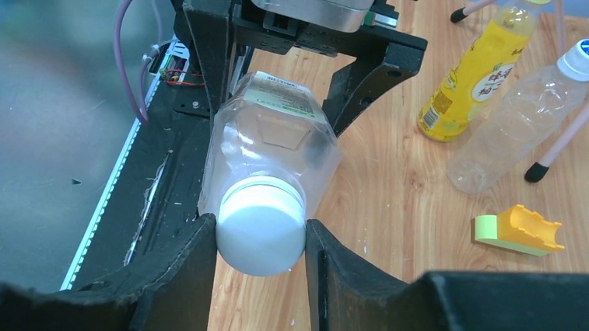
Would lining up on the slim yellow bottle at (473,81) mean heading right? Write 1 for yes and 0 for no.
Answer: 1
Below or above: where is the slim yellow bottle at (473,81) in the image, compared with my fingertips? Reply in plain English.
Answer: In the image, the slim yellow bottle at (473,81) is above the fingertips.
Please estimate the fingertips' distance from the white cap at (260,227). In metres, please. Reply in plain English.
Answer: Straight-line range from the fingertips to the white cap at (260,227): 0.012 m.
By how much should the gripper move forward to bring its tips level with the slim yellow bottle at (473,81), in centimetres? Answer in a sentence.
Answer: To be level with the slim yellow bottle at (473,81), the gripper must still advance 25.9 cm.
